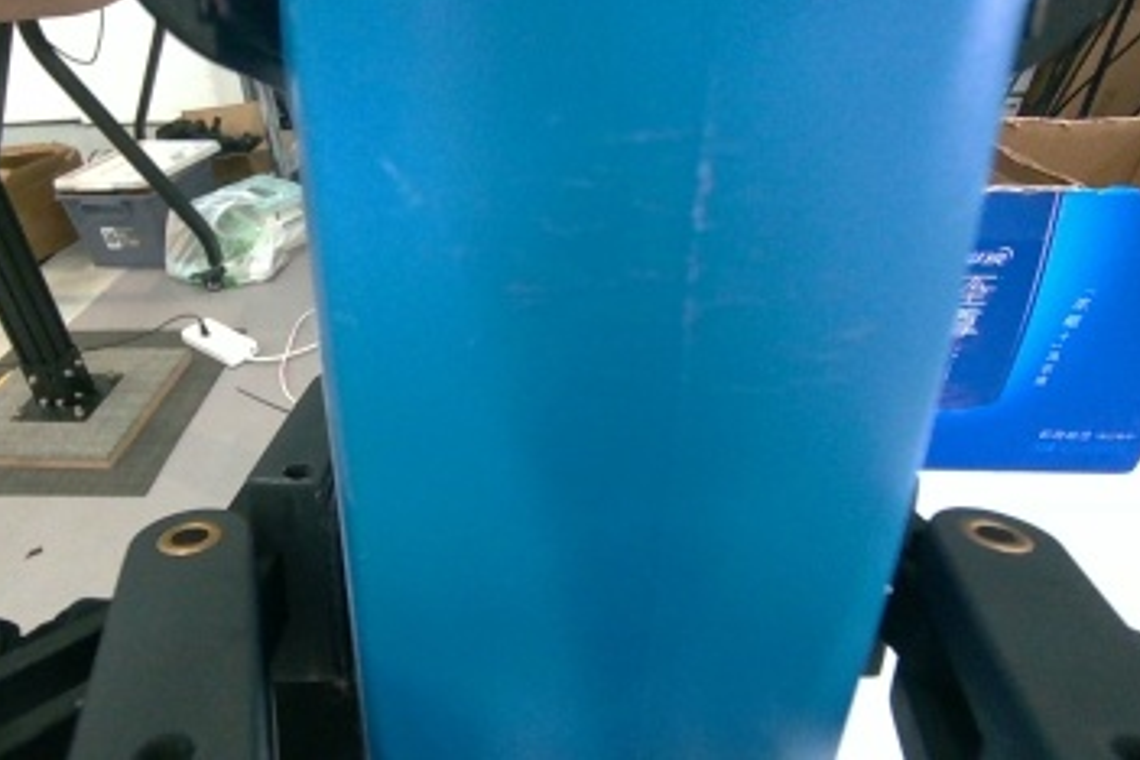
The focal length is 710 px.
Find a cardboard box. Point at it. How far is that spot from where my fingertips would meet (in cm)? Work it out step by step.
Where the fingertips would meet: at (542, 410), depth ≈ 11.2 cm
Cardboard box: at (1057, 391), depth ≈ 35.3 cm
Forward = object depth − fingertip depth = 35.3 − 11.2 = 24.1 cm
Right of the fingertips ≈ 27.9 cm
Down from the fingertips ≈ 0.5 cm
Straight-line distance = √(forward² + right² + down²) = √(24.1² + 27.9² + 0.5²) = 36.9 cm
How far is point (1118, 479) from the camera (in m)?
0.38
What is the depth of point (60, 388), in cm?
158.6
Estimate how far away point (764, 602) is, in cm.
6.3
